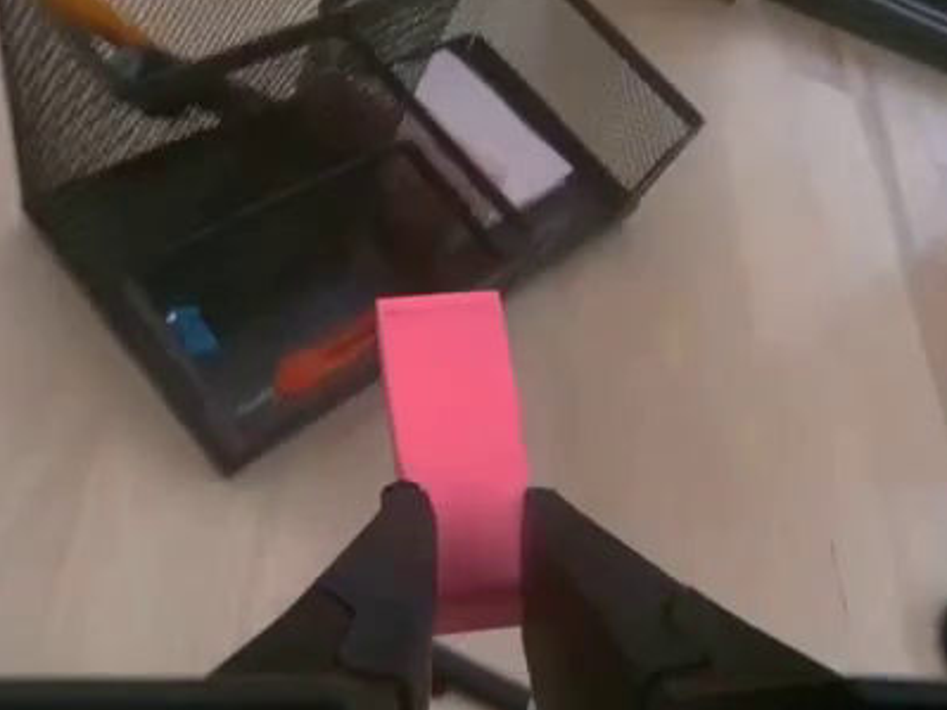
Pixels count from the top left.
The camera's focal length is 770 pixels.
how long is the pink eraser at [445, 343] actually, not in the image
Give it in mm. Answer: 50 mm
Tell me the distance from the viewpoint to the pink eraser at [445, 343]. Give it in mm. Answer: 115 mm
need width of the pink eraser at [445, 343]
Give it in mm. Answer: 18 mm
